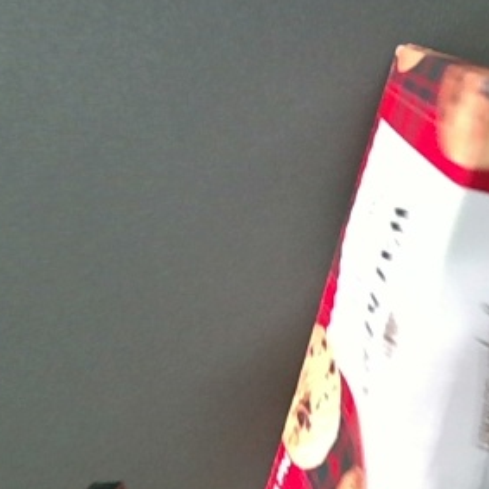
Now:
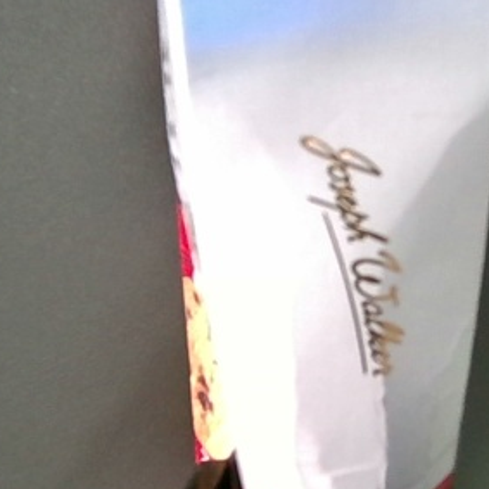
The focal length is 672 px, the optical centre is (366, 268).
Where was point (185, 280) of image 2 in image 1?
[318, 327]
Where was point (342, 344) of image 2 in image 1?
[468, 427]
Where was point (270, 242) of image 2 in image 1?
[450, 356]
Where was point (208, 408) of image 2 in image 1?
[305, 425]
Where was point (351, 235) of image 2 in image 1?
out of view
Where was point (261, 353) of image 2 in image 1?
[419, 416]
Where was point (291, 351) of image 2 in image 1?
[438, 421]
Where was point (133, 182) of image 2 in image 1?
[308, 245]
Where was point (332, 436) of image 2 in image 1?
[446, 479]
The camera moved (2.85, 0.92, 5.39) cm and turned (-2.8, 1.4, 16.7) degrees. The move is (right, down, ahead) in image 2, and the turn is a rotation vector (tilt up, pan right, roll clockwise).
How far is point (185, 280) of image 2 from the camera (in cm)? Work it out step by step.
Match in image 1: (318, 327)
Lens distortion: small
Corrected for the turn = (318, 327) rotated by (2.8, -1.4, -16.7) degrees = (316, 308)
Shift in x = 316 - 185 = 131 px
Pixels from centre = 316 - 366 = -50 px
Depth = (focal length * move right - pixels from centre * move ahead) / shift = (672 * 2.85 - (-50) * 5.39) / 131 = (1915.2 - (-269.5)) / 131 = 2184.7 / 131 = 16.7 cm
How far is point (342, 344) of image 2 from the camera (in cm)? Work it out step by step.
Match in image 1: (468, 427)
Lens distortion: small
Corrected for the turn = (468, 427) rotated by (2.8, -1.4, -16.7) degrees = (487, 360)
Shift in x = 487 - 342 = 145 px
Pixels from centre = 487 - 366 = 121 px
Depth = (focal length * move right - pixels from centre * move ahead) / shift = (672 * 2.85 - 121 * 5.39) / 145 = (1915.2 - 652.19) / 145 = 1263.01 / 145 = 8.7 cm
